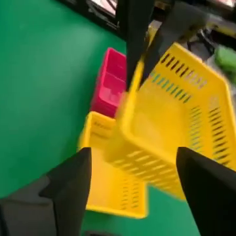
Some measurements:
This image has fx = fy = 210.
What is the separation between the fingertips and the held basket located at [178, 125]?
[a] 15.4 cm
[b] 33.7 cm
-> a
